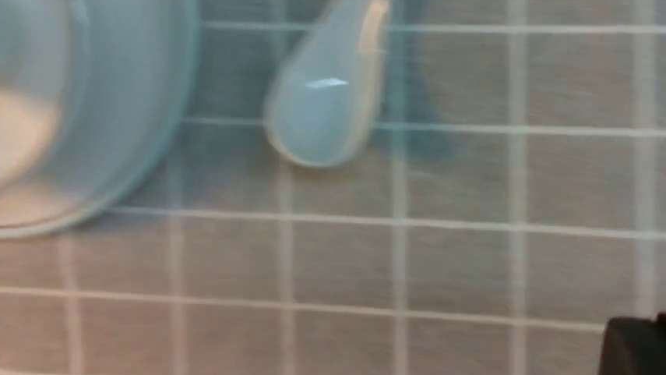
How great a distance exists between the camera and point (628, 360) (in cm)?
9.3

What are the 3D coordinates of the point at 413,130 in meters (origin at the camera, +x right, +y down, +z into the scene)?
(0.032, -0.023, 0.282)

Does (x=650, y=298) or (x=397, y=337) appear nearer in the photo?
(x=650, y=298)

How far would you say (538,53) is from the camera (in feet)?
0.882

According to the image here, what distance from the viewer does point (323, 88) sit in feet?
0.884

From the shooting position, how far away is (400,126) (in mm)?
283

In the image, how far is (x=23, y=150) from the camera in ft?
0.872

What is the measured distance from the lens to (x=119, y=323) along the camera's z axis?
32.0 centimetres

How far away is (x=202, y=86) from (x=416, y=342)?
5.44 inches

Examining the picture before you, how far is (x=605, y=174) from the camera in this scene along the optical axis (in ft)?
0.876

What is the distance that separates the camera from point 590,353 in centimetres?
27.5

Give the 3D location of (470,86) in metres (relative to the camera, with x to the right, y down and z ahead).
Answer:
(0.054, -0.040, 0.276)

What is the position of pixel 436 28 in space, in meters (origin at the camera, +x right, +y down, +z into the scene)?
(0.041, -0.063, 0.277)

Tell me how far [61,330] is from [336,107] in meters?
0.163

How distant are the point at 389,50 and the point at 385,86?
0.014 metres

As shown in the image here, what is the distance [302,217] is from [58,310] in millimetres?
120

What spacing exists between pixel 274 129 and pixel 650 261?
6.11 inches

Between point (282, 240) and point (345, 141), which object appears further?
point (282, 240)

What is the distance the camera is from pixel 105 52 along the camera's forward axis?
0.909 feet

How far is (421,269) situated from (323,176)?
55 millimetres
